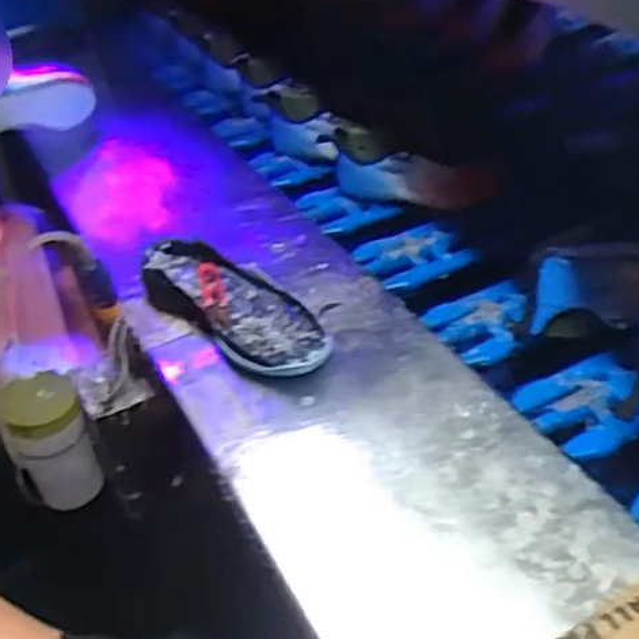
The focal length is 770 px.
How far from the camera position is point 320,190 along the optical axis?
104.5 cm

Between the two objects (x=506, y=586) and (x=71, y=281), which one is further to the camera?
(x=71, y=281)

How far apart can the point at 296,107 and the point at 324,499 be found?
0.680 metres

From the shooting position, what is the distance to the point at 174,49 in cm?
145.2

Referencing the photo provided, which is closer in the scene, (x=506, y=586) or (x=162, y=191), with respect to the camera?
(x=506, y=586)

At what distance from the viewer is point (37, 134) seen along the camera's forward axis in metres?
1.099

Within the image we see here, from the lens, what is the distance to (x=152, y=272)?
792 millimetres

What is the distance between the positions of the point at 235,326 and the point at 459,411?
0.233 m

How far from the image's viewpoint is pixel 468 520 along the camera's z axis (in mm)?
576

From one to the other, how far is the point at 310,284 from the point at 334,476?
252 millimetres

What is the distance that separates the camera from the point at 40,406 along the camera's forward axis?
0.774m

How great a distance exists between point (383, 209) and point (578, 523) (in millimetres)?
538

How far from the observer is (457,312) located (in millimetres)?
816

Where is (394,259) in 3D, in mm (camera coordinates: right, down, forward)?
(88, -70, 907)

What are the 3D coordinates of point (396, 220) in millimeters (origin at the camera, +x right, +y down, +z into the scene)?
(99, -127, 987)

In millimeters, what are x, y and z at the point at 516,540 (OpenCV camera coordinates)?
(142, 160, 558)

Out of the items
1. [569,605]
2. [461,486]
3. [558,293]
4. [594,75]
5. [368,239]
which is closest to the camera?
[569,605]

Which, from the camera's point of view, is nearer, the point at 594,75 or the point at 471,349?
the point at 471,349

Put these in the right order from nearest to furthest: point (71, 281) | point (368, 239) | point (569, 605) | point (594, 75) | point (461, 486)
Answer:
point (569, 605) → point (461, 486) → point (368, 239) → point (71, 281) → point (594, 75)

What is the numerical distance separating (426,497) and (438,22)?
46.02 inches

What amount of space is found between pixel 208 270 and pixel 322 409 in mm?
223

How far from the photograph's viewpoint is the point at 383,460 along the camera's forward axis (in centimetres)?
62.2

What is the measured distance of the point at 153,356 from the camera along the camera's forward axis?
0.770 m
